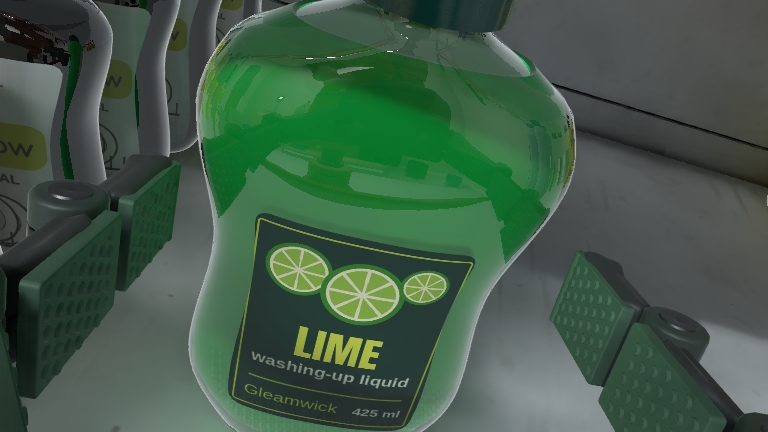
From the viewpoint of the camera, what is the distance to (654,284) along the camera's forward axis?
35.2cm

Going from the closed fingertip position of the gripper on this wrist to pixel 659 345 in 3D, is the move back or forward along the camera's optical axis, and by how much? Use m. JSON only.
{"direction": "back", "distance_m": 0.035}

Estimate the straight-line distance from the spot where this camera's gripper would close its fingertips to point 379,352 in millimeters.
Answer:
29

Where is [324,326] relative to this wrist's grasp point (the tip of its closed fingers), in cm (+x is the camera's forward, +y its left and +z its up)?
(0.1, 1.5, -2.0)

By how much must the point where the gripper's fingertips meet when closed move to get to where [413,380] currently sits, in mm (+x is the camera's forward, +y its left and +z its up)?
(17, -11, -39)

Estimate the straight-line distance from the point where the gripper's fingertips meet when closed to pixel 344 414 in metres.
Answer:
0.06

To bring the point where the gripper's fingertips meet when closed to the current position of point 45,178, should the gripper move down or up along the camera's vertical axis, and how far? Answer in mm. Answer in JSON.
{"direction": "up", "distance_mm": 24}

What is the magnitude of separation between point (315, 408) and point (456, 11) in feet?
0.42

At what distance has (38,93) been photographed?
187mm

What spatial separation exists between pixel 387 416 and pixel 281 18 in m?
0.13

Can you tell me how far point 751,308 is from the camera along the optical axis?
35.6 cm

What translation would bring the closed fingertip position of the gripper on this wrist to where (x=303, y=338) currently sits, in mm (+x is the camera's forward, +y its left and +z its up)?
(5, 21, -24)

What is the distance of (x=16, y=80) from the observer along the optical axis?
183 mm

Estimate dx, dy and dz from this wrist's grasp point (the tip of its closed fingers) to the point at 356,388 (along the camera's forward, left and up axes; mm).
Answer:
(16, 6, -41)

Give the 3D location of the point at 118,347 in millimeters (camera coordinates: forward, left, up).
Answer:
(232, 102, -50)

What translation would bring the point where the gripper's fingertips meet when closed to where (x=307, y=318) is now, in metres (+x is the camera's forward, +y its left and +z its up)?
(0.000, 0.019, -0.017)

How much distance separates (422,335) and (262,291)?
0.05 meters

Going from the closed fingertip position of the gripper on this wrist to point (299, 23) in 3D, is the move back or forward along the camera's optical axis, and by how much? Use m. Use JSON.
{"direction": "back", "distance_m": 0.035}

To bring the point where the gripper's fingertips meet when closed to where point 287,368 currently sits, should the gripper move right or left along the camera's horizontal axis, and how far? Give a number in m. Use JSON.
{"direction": "left", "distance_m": 0.027}

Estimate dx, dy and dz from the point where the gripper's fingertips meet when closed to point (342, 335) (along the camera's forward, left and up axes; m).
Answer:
(0.003, 0.010, -0.022)
